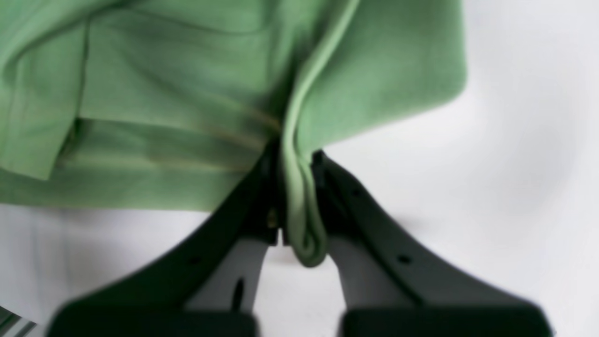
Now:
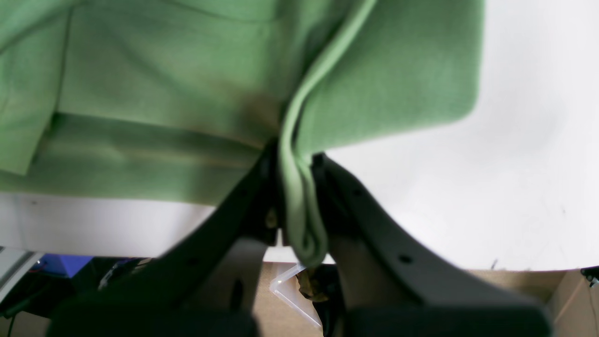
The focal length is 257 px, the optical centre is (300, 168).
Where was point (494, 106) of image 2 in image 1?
[478, 236]
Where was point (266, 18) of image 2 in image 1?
moved
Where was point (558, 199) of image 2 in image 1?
[560, 317]
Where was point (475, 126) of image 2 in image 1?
[461, 252]
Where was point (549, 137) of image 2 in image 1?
[538, 262]
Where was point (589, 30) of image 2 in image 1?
[563, 176]
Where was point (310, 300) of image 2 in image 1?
out of view
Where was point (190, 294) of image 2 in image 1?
on the gripper
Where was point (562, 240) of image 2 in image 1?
out of view
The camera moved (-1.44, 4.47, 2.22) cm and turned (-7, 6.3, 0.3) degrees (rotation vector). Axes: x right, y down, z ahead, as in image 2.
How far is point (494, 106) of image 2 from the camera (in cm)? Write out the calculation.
Match in image 1: (478, 236)
Lens distortion: small
With the camera's turn undone = (478, 236) rotated by (7, -6.3, -0.3) degrees = (436, 199)
Parallax in y = 199 - 106 = 93 px
Pixels from centre = 199 - 168 = 31 px
Depth = (focal length × move down - pixels from centre × move ahead) / parallax = (257 × 4.47 - 31 × 2.22) / 93 = (1148.79 - 68.82) / 93 = 1079.97 / 93 = 11.6 cm
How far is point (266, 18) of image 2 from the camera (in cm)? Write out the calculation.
Match in image 1: it moved, so can't triangulate
Depth ≈ 9.4 cm
